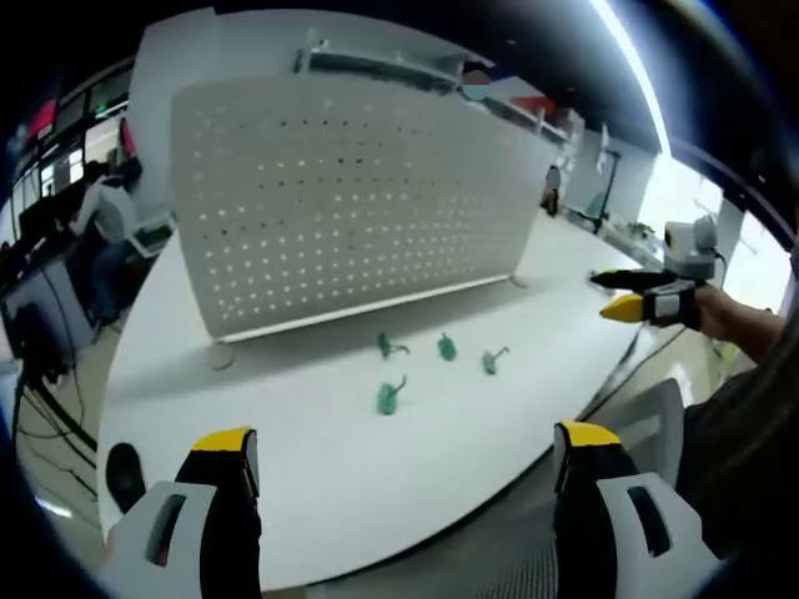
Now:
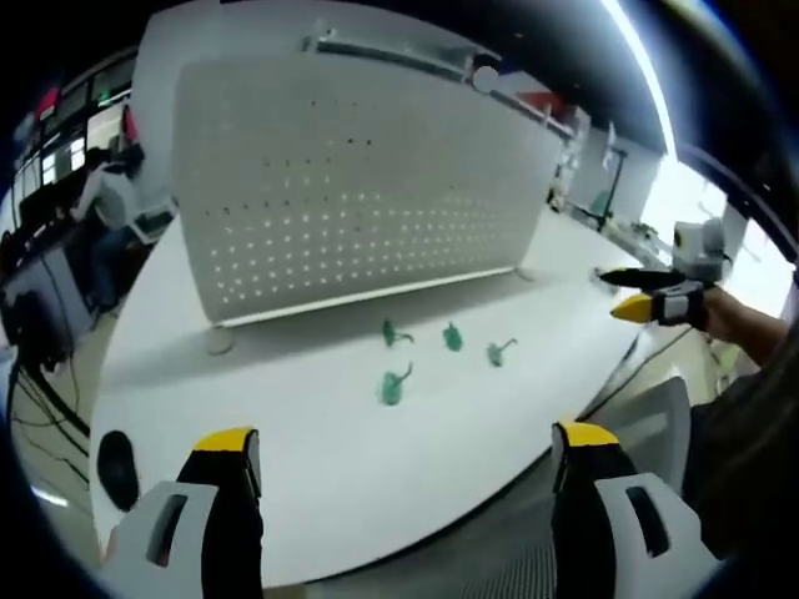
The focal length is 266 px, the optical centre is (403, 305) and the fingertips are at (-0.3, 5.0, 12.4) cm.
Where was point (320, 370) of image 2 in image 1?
[318, 382]
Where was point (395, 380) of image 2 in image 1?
[391, 391]
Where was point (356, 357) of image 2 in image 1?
[352, 370]
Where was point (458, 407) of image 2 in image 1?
[453, 415]
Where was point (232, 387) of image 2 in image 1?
[234, 400]
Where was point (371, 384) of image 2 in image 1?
[367, 396]
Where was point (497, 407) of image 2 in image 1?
[491, 414]
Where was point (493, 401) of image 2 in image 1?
[487, 408]
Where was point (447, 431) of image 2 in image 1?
[442, 438]
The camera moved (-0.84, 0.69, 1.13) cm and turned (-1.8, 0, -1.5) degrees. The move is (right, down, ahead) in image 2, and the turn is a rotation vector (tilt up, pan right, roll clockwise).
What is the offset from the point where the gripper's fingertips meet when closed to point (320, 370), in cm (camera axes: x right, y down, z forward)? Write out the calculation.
Match in image 1: (318, 382)
Lens distortion: small
Without the rotation = (318, 382) rotated by (1.8, 0, 1.5) degrees = (317, 371)
Parallax in x = 317 − 320 = -3 px, too small to triangulate
Depth by eye ≈ 32.5 cm
Right of the camera ≈ -10.8 cm
Down from the camera ≈ 8.4 cm
Offset = (right, down, depth) − fingertips = (-10.8, 8.4, 32.5) − (-0.3, 5.0, 12.4) = (-10.5, 3.4, 20.1) cm
If I closed now, would that point be between the fingertips? no
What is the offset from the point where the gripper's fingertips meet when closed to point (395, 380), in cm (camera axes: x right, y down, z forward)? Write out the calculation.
Match in image 1: (391, 391)
Lens distortion: small
Without the rotation = (391, 391) rotated by (1.8, 0, 1.5) degrees = (389, 382)
Parallax in x = 389 − 395 = -6 px, too small to triangulate
Depth by eye ≈ 33.0 cm
Right of the camera ≈ -1.0 cm
Down from the camera ≈ 9.6 cm
Offset = (right, down, depth) − fingertips = (-1.0, 9.6, 33.0) − (-0.3, 5.0, 12.4) = (-0.7, 4.6, 20.6) cm
If I closed now, would that point be between the fingertips? no
